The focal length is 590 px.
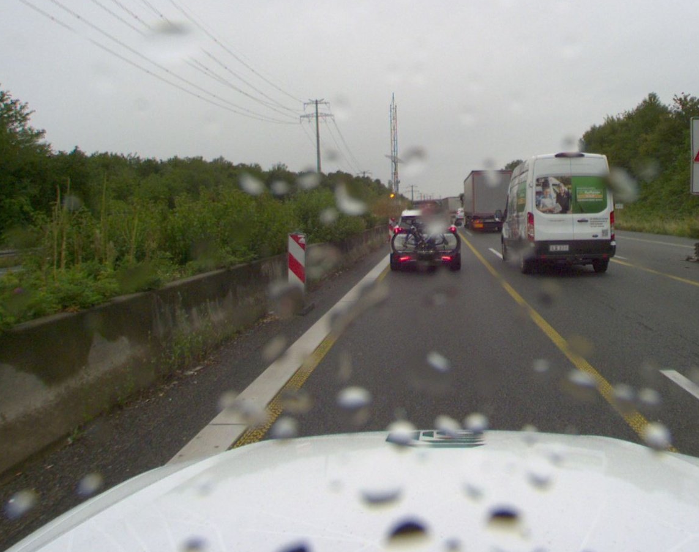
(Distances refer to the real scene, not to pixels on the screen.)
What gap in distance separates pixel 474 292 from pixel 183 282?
580 cm

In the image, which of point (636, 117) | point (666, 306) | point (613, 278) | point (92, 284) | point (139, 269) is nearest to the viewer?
point (92, 284)

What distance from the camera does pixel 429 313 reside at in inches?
351

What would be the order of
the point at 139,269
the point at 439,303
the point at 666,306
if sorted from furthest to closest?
the point at 439,303 > the point at 666,306 > the point at 139,269

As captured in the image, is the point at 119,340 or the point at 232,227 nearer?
the point at 119,340

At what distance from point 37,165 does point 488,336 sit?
37791 millimetres

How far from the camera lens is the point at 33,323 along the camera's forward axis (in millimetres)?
4461

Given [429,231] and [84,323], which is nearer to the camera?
[84,323]

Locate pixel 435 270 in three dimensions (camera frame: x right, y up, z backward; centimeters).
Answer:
(227, 17, -1500)

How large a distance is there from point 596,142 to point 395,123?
34062 mm

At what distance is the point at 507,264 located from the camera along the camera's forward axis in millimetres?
15974

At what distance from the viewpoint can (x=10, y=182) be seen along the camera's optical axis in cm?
3646

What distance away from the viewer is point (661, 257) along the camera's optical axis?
55.0 ft

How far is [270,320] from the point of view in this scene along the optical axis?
873cm

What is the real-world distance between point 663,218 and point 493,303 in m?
31.3

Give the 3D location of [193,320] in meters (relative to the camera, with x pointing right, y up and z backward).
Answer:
(-1.62, -0.44, -6.81)

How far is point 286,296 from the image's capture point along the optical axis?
32.3ft

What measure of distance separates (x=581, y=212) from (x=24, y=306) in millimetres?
10710

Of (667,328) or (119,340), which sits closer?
(119,340)

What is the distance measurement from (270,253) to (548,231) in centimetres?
604

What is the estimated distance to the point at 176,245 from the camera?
28.1ft

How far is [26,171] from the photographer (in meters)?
37.5

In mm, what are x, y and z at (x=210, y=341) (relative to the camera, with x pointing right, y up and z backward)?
(-1413, -656, -6687)
